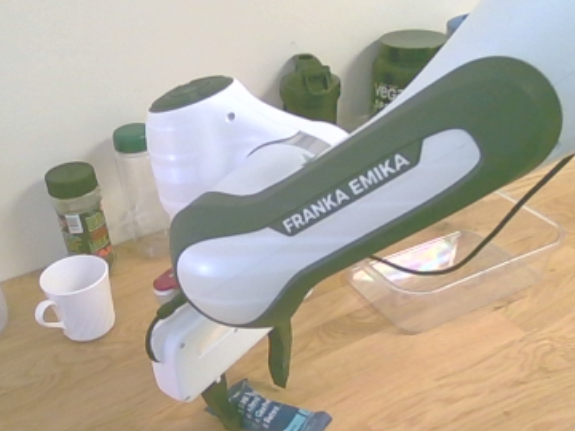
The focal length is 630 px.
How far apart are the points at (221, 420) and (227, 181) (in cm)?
30.9
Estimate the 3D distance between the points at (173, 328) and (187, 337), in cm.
1.5
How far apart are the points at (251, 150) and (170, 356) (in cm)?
18.8
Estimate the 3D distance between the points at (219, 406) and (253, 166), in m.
0.277
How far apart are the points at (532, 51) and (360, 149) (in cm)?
8.8
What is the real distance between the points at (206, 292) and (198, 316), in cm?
14.5
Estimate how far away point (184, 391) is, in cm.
55.4
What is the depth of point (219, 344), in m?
0.571
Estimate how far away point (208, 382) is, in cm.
58.8
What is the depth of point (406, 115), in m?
0.302
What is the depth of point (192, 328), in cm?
53.6
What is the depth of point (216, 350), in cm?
57.0
